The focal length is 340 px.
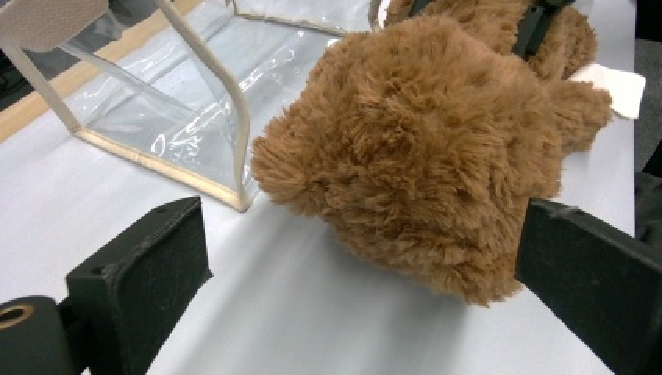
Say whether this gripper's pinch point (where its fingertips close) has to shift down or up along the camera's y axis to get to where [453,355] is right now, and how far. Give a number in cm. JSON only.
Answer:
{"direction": "down", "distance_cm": 8.4}

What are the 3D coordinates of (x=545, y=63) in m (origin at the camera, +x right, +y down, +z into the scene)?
(0.137, -0.080, 0.215)

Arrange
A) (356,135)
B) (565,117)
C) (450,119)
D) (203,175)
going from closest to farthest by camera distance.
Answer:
(450,119) < (356,135) < (565,117) < (203,175)

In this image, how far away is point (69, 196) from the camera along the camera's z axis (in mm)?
274

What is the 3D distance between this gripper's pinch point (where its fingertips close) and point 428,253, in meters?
0.039

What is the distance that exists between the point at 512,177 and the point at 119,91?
0.383 m

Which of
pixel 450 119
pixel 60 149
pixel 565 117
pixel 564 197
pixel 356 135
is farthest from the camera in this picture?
pixel 60 149

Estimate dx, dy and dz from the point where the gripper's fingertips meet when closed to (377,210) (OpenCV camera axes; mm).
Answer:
(9, 1, 22)

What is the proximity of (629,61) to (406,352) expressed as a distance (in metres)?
0.345

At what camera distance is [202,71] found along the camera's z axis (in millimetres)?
360

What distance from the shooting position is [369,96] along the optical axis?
132 mm

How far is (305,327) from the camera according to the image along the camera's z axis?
0.199m

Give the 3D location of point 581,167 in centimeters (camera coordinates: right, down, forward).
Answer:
(18.6, -1.5, 25.0)

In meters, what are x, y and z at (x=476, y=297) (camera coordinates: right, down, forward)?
(0.060, 0.045, 0.139)

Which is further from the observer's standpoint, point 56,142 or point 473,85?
point 56,142

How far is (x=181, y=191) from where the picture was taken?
26.8 cm

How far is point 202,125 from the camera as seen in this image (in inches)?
12.29

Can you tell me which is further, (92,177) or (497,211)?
(92,177)

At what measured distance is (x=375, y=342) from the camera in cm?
19.0

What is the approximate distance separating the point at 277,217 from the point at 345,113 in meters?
0.128

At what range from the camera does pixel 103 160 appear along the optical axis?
296mm

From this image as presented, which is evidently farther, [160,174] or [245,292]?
[160,174]

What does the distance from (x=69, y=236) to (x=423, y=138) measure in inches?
10.59

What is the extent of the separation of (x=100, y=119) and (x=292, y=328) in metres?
0.282

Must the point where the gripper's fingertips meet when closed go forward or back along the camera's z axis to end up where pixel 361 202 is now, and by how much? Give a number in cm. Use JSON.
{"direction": "forward", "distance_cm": 2.5}

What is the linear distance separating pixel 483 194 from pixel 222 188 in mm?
202

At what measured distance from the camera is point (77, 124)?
316 mm
